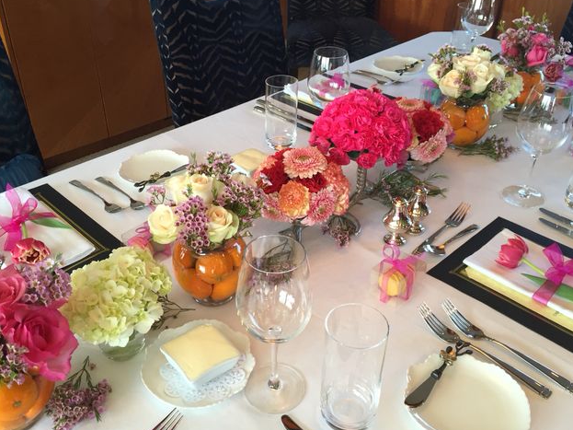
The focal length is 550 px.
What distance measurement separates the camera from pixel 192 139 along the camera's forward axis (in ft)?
4.73

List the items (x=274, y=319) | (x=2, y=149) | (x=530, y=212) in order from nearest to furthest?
(x=274, y=319) < (x=530, y=212) < (x=2, y=149)

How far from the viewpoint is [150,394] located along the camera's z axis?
30.8 inches

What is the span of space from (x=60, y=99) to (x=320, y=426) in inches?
96.4

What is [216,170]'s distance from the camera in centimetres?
87

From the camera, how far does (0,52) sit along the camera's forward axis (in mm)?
1570

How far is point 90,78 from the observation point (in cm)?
280

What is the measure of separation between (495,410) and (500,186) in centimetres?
65

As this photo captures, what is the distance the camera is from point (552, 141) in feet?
3.88

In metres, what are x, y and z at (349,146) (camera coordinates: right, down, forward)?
(0.12, -0.13, 1.04)

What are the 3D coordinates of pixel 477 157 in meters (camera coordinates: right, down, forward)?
(0.49, -0.15, 1.41)

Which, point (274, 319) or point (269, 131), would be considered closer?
point (274, 319)

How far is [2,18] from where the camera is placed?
2349 millimetres

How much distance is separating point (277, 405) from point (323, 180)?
0.41m

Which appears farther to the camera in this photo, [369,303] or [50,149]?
[50,149]

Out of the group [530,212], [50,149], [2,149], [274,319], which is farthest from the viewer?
[50,149]

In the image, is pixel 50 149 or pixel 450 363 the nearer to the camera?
pixel 450 363

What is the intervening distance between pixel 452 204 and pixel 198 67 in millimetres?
1015

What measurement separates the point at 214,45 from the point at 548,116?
112 cm

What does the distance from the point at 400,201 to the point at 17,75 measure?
214cm

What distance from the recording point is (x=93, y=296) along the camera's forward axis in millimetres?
760

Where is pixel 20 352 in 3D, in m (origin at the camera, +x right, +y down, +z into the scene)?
(-0.31, 0.16, 0.63)

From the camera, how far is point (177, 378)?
0.79m
